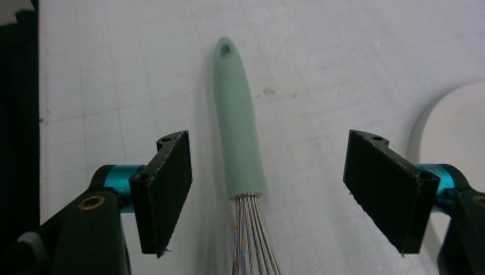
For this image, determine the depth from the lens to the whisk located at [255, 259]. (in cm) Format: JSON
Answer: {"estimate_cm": 14.3}
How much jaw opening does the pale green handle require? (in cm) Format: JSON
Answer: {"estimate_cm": 2.3}
